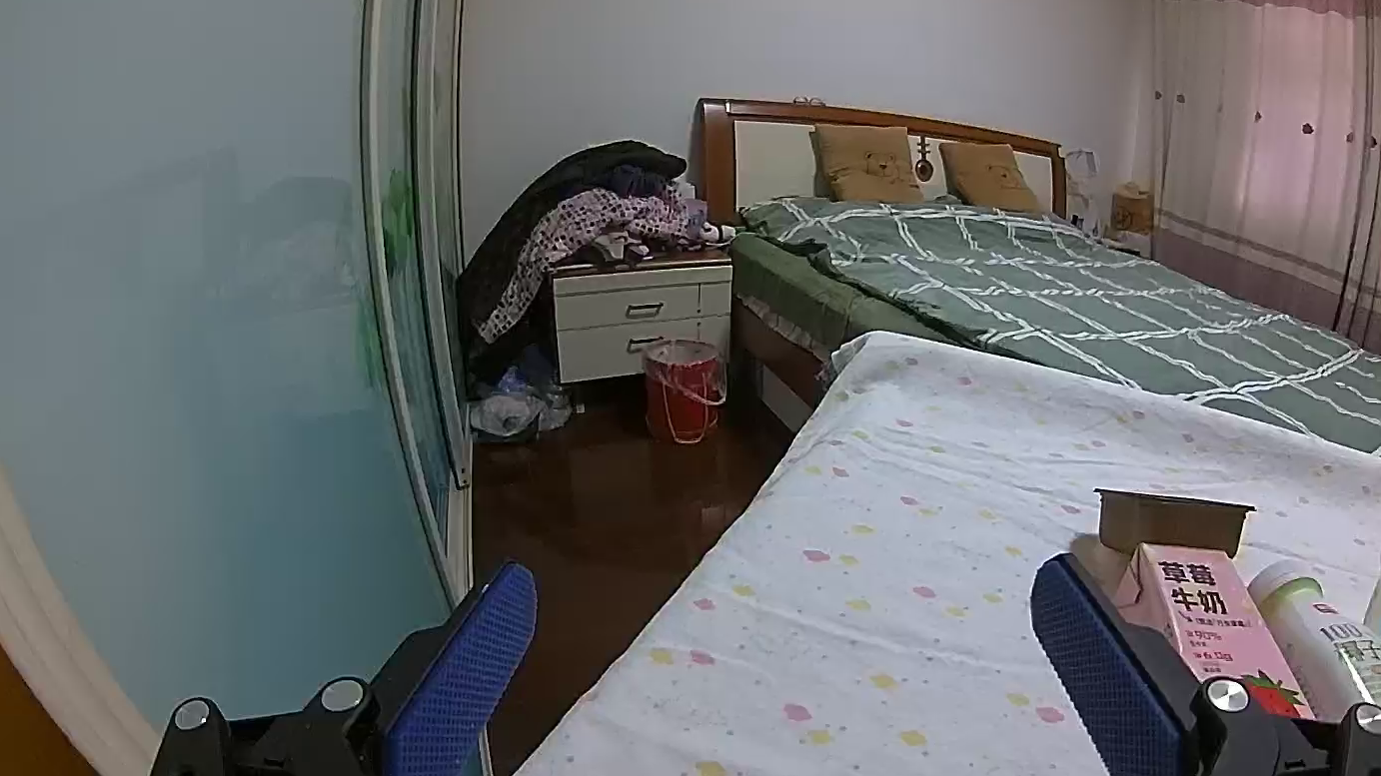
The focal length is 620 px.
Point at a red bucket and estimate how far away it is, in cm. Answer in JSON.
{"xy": [685, 389], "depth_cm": 184.6}
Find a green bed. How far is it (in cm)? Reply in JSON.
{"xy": [1062, 310], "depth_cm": 144.5}
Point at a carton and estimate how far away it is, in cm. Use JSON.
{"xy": [1207, 624], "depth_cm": 17.4}
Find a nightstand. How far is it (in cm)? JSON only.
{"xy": [643, 315], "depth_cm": 193.5}
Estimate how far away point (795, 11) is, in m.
2.130
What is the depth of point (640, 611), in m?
1.233
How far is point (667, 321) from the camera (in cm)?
197.7
